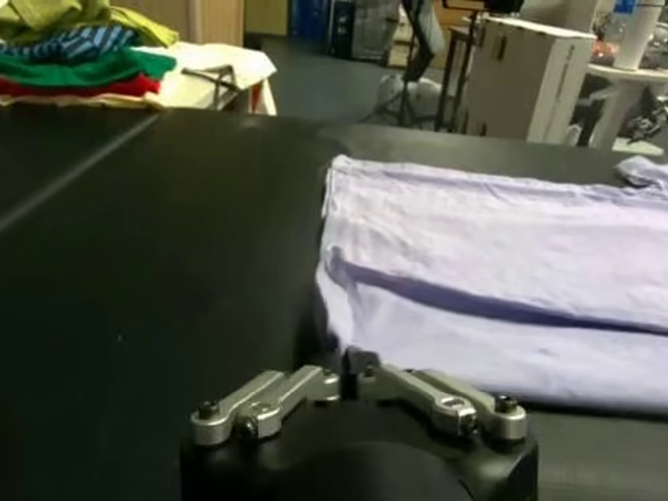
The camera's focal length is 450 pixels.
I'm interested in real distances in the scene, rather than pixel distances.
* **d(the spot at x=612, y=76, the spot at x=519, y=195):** 110.2 cm.
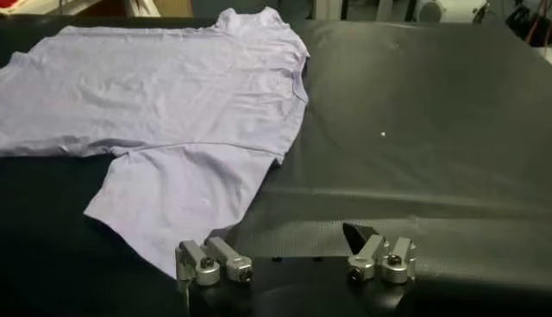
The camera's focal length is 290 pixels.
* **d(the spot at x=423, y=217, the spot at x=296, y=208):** 13.4 cm.
